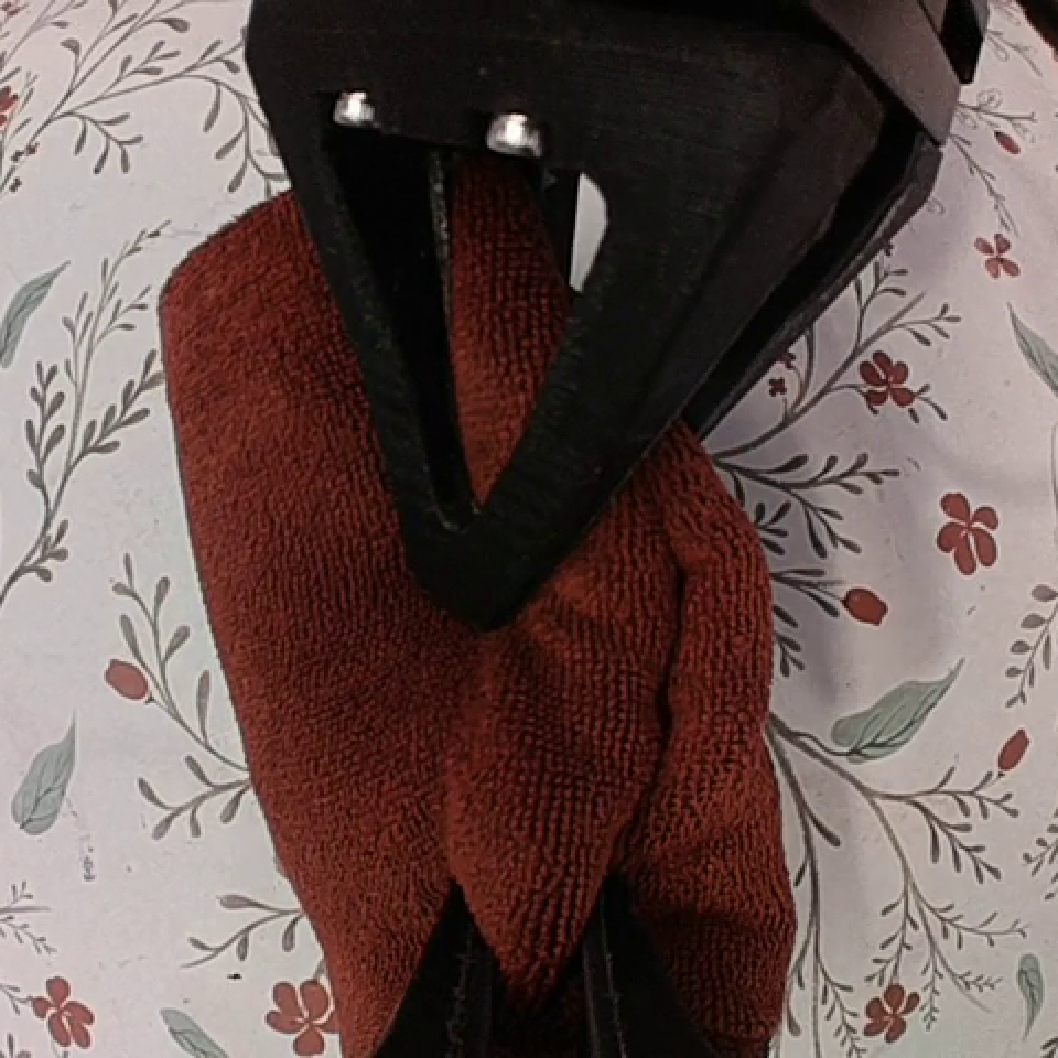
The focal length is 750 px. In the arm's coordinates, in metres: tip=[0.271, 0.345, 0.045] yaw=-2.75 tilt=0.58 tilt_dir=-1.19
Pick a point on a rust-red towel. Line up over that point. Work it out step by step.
Rust-red towel: pixel (567, 748)
Spot straight below the gripper: (539, 907)
Error right in the picture ~ 0.004 m
Error up in the picture ~ 0.025 m
Picture right, in the arm's axes = (cos(yaw), sin(yaw)) = (cos(-2.75), sin(-2.75)) = (-0.924, -0.382)
Picture up, in the arm's axes = (-sin(yaw), cos(yaw)) = (0.382, -0.924)
Move = error right * picture right + error up * picture up = 0.004 * (-0.924, -0.382) + 0.025 * (0.382, -0.924) = (0.006, -0.025) m
New position = tip + move = (0.271, 0.345) + (0.006, -0.025) = (0.277, 0.320) m
Distance to move = sqrt(0.006**2 + (-0.025)**2) = 0.026 m
Lined up before moving (within 0.02 m)? 0.026 >= 0.02, so no
